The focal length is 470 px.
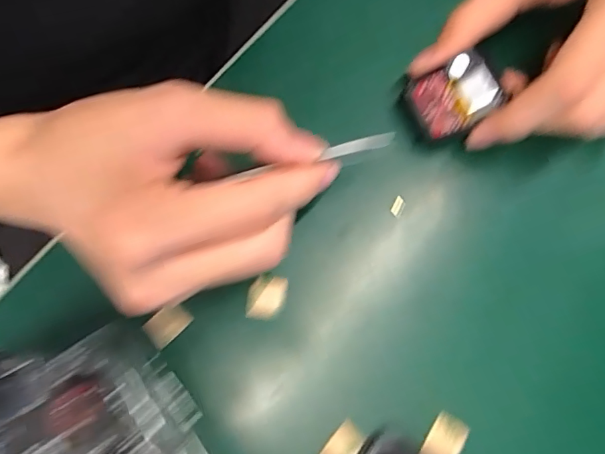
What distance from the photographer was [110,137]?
7.00 inches

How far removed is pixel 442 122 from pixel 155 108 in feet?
0.470

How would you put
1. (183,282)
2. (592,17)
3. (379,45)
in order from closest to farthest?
1. (183,282)
2. (592,17)
3. (379,45)

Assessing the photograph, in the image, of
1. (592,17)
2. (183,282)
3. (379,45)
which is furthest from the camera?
(379,45)

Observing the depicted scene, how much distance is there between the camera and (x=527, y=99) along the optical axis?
0.214 meters

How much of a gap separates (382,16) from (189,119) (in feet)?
0.472

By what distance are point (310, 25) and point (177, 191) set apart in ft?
0.513

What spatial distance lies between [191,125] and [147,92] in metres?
0.022

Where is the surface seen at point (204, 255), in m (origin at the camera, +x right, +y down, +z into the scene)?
(-0.037, 0.011, 0.174)

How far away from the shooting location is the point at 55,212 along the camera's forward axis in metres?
0.189

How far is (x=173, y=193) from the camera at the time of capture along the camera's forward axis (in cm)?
17.0

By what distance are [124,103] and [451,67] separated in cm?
16.4

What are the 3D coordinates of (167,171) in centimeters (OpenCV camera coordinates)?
(-5.3, -2.2, 18.3)

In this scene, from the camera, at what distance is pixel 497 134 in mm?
229

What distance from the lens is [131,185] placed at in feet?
0.553

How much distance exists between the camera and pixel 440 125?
246 mm

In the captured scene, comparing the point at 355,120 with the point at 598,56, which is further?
the point at 355,120

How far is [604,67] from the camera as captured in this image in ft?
0.661

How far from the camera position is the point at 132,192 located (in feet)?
0.551

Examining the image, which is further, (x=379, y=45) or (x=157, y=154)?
(x=379, y=45)

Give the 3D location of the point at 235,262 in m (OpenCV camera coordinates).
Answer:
(-0.026, 0.014, 0.181)

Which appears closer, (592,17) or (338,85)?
(592,17)

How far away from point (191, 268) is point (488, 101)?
0.550ft
